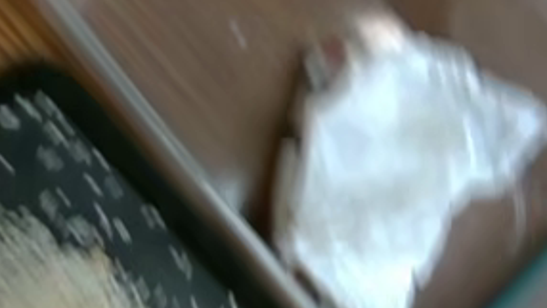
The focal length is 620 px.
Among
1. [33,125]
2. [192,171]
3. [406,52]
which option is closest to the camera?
[192,171]

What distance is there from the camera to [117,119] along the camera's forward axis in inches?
12.13

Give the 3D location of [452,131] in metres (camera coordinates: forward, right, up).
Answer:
(0.327, 0.086, 0.011)

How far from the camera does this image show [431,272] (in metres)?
0.361

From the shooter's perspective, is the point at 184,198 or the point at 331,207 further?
the point at 184,198

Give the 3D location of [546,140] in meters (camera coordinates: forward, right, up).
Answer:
(0.369, 0.147, 0.007)

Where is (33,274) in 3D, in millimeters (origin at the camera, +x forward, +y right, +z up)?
(293, -120, -60)

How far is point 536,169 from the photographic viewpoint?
385 millimetres

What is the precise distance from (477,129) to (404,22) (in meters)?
0.075

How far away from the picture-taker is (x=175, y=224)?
31.8 centimetres

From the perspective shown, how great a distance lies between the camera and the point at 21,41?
12.33 inches

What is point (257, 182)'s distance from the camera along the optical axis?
13.37 inches

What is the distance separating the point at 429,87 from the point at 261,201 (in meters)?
0.106

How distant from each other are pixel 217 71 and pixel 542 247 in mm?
208

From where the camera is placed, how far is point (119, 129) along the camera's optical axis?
12.09 inches

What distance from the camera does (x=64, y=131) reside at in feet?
1.012

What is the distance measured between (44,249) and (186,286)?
7.5 centimetres

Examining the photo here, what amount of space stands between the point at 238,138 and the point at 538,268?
17.7 centimetres

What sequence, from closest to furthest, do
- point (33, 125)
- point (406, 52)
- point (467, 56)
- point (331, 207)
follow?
point (331, 207), point (33, 125), point (406, 52), point (467, 56)

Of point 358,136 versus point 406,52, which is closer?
point 358,136

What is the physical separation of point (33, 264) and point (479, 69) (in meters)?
0.258

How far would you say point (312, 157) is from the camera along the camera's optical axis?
0.288 m

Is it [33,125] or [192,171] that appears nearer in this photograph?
[192,171]
